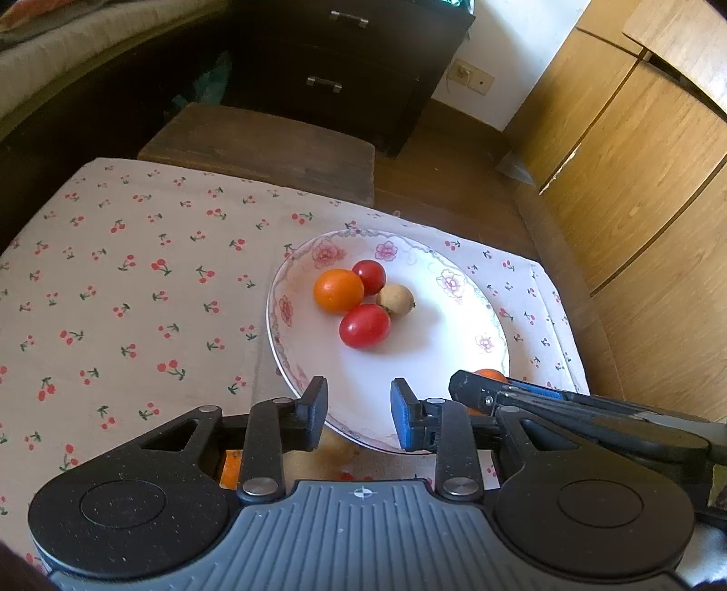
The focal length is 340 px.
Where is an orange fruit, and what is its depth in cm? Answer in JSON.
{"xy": [338, 290], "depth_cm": 23.8}
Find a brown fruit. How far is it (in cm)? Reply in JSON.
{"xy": [395, 298], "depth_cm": 25.5}
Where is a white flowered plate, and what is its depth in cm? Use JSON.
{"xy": [454, 328], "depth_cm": 28.4}
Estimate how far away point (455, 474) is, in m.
0.07
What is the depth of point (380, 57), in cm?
68.8
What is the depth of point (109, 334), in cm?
18.5
